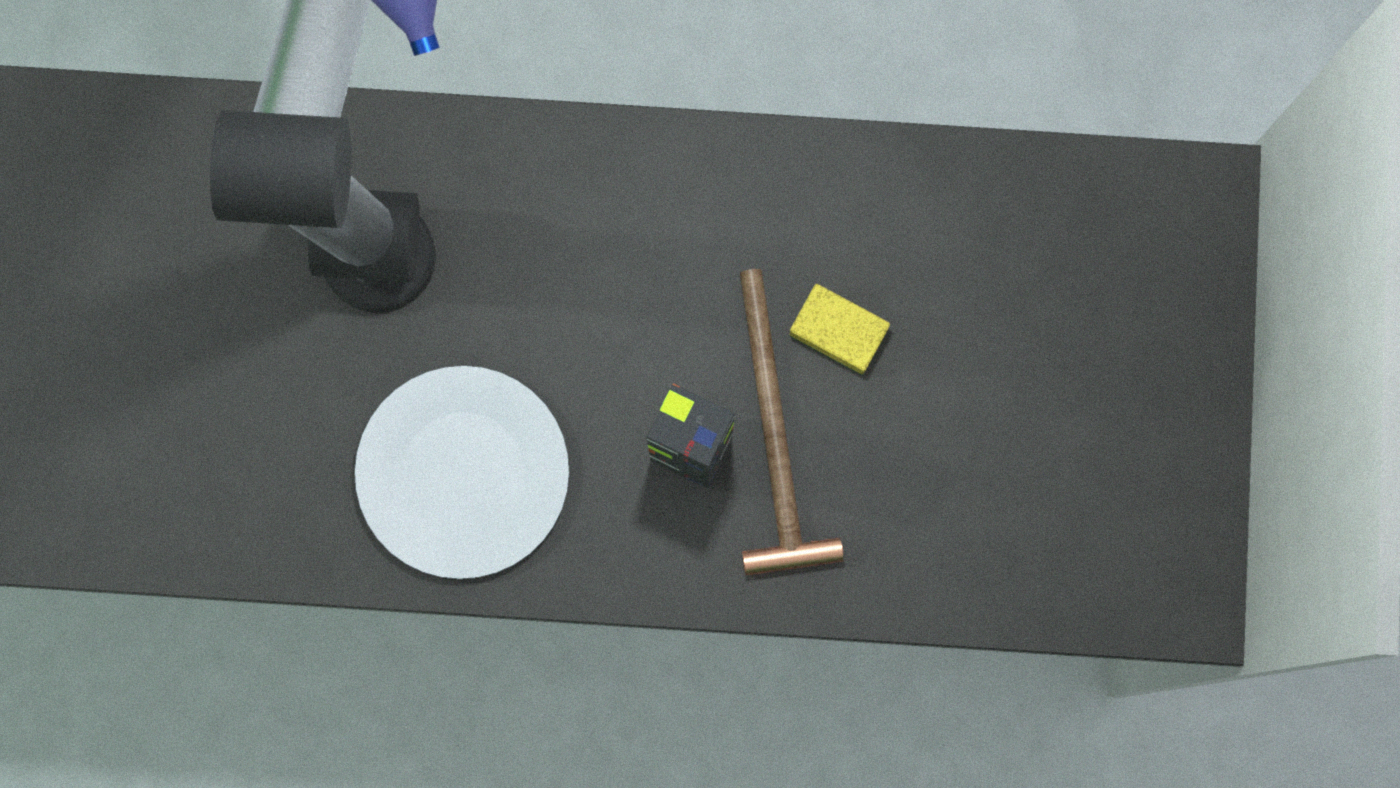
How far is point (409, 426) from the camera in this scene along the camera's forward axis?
2.834m

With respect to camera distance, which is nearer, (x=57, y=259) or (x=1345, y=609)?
(x=1345, y=609)

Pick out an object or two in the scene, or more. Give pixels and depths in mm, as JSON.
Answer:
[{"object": "plate", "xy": [461, 472], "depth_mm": 2830}, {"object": "sponge", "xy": [839, 329], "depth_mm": 2821}]

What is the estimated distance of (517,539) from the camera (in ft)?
9.219

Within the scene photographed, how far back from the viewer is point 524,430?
283.2 cm

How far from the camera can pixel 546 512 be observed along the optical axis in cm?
281.2

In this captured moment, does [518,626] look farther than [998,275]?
Yes

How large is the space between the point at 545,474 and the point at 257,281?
40.0cm

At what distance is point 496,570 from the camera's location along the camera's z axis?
9.186 feet

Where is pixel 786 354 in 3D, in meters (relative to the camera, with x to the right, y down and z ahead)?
(0.098, -0.045, 2.854)

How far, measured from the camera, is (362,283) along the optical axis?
283.0cm

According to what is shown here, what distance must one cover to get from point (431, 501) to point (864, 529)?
0.489 m

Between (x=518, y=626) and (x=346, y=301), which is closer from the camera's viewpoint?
(x=346, y=301)

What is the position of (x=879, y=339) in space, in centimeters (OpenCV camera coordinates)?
(20.2, -6.1, 281.9)

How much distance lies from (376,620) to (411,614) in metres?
0.053

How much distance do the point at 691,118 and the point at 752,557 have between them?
514mm

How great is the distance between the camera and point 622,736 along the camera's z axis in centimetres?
372.6

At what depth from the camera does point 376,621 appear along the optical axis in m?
3.751
